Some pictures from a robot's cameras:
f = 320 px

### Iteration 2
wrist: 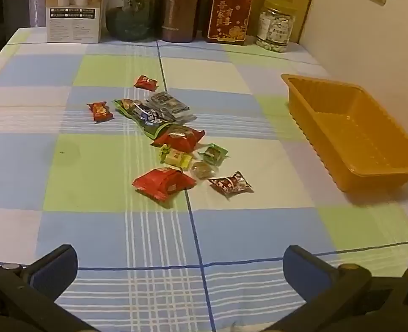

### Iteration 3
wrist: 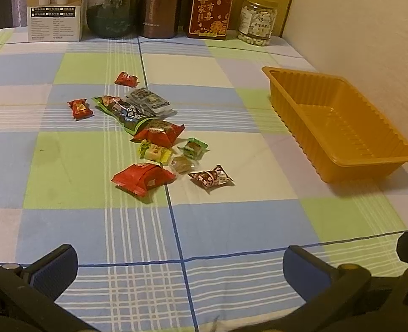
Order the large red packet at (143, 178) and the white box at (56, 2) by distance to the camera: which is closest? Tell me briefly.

The large red packet.

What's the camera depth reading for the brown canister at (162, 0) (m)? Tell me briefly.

Around 0.692 metres.

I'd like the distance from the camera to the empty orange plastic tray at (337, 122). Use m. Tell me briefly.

Its depth is about 0.598 metres.

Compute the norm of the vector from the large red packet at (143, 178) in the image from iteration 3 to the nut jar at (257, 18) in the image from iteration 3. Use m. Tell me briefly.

Around 0.629 metres.

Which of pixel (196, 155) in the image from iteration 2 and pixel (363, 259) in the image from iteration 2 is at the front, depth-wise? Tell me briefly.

Pixel (363, 259) in the image from iteration 2 is closer to the camera.

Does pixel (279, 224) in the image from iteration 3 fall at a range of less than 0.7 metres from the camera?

Yep.

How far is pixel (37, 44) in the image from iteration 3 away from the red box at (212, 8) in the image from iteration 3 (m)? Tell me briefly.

About 0.444 metres.

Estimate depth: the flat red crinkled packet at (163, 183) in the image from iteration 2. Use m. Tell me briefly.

It's 0.368 metres away.

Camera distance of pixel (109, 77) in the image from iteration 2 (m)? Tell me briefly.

Looks like 0.582 metres.

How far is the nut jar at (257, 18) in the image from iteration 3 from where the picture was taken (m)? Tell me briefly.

I'd estimate 0.784 metres.

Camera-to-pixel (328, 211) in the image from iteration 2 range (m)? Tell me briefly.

Somewhere near 0.414 metres.

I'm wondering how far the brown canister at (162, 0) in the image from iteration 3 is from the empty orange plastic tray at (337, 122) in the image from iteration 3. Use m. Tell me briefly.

Approximately 0.495 metres.

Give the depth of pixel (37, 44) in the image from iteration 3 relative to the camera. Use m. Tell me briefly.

About 0.635 metres from the camera.

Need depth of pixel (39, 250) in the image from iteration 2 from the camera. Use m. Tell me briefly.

Depth: 0.291 metres.

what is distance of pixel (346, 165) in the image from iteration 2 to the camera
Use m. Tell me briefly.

Approximately 0.393 metres.

